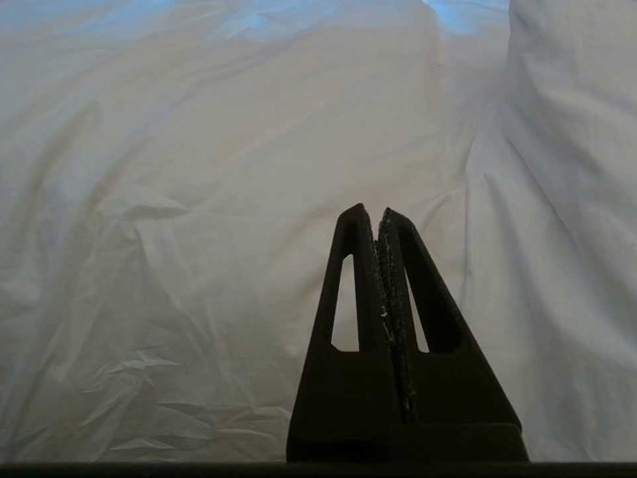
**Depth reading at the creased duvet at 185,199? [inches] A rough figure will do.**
14

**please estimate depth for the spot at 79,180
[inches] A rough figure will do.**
15

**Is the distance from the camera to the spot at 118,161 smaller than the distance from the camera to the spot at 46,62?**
yes

